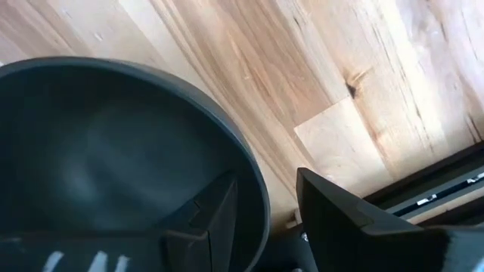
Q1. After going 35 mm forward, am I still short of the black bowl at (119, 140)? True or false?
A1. True.

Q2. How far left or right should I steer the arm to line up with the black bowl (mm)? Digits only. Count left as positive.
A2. 92

